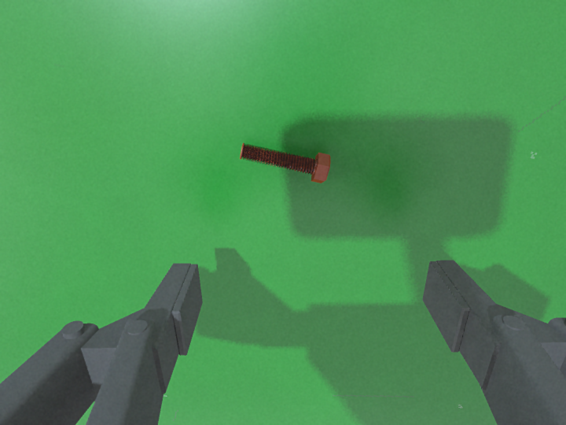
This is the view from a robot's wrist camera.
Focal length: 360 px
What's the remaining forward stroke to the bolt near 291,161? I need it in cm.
2.2 centimetres
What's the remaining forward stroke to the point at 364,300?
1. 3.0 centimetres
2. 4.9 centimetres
1
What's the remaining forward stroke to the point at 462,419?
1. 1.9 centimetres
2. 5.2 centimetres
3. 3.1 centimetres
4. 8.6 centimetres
3
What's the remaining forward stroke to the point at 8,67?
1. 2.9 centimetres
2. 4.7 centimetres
1
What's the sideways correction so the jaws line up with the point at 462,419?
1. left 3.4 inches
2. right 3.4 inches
2
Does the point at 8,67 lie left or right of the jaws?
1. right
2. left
2
